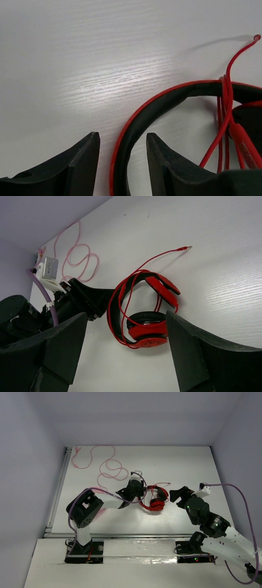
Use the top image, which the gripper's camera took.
**What depth does the camera see the black-lined headband located at 133,128 at?**
It's 6.8 inches away.

**how far left-right is the black-lined headband located at 133,128 relative to the hand**
Just about 0.3 inches right.

